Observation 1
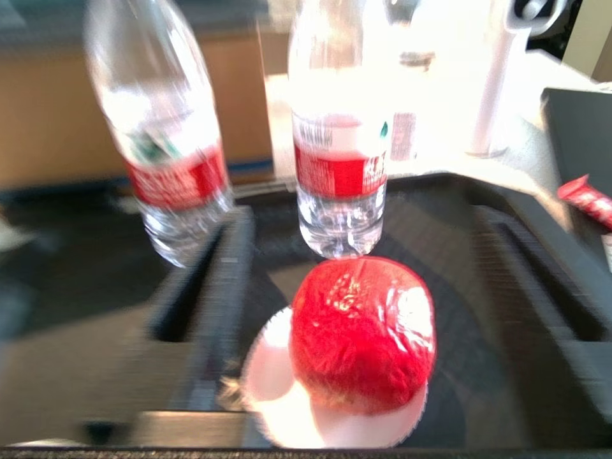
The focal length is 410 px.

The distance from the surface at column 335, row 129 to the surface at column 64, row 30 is 22 centimeters.
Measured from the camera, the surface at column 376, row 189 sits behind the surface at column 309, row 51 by 6 centimeters.
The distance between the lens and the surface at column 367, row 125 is 26 centimeters.
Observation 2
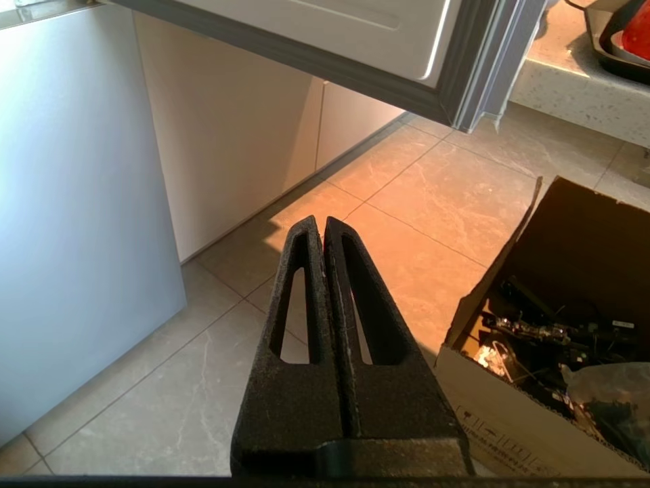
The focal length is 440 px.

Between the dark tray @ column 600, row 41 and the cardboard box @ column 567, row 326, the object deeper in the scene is the cardboard box.
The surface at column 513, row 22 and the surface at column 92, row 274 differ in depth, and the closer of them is the surface at column 513, row 22.
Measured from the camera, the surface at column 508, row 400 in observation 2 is 72 centimeters away.
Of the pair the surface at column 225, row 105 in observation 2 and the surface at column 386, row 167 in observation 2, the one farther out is the surface at column 386, row 167 in observation 2.
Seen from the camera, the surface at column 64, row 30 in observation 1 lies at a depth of 31 centimeters.
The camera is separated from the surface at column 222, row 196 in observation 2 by 113 centimeters.
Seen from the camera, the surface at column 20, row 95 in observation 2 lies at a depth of 56 centimeters.
